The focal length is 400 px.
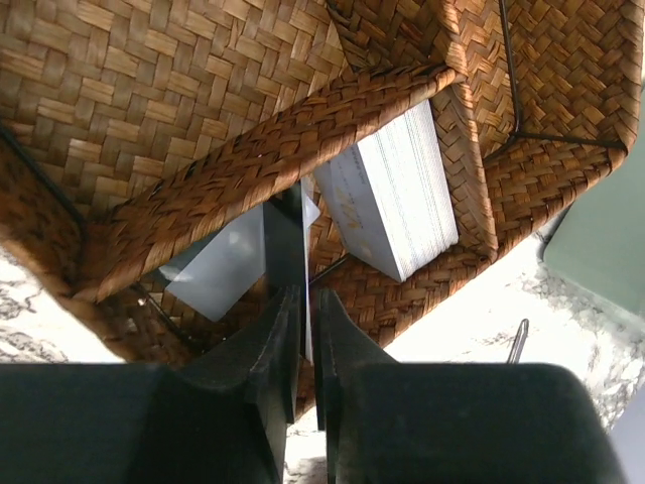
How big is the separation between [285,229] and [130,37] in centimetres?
10.1

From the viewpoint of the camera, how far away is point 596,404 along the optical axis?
0.542 m

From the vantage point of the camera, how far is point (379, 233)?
190 mm

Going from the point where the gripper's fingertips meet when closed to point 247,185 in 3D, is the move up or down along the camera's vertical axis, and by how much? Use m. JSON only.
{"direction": "up", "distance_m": 0.040}

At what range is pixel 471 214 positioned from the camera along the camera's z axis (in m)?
0.192

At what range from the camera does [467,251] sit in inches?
8.15

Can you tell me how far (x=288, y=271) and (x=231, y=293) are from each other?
4.5cm

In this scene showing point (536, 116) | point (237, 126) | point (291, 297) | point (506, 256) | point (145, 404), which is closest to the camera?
point (145, 404)

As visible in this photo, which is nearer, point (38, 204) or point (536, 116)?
point (38, 204)

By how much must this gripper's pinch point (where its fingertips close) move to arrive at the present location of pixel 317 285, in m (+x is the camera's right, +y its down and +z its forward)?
(0.002, 0.004, 0.085)

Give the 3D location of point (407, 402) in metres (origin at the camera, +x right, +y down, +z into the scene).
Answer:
(0.007, 0.013, 0.032)

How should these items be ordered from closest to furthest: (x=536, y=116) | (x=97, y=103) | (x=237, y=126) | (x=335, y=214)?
(x=97, y=103)
(x=237, y=126)
(x=335, y=214)
(x=536, y=116)

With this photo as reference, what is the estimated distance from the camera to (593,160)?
0.721 ft

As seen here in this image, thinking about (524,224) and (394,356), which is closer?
(524,224)

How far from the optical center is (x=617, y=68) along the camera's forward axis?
200mm

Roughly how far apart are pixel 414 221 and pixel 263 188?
0.090m

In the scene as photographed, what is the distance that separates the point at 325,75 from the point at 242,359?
16.2 centimetres

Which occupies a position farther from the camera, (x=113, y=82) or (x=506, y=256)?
(x=506, y=256)

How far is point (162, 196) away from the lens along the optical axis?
0.548 ft

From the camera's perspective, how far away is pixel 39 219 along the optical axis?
0.124 meters

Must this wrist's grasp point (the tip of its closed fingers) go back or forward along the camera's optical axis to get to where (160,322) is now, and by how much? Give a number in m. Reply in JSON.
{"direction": "forward", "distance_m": 0.032}

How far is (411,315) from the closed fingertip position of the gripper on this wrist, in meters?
0.060

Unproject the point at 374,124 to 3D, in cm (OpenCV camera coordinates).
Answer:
(1.6, -4.1, 13.4)

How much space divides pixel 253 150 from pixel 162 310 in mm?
98

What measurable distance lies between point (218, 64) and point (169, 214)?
0.250 ft

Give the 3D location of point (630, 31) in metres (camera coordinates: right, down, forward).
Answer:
(0.145, -0.103, 0.187)

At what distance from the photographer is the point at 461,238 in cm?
20.8
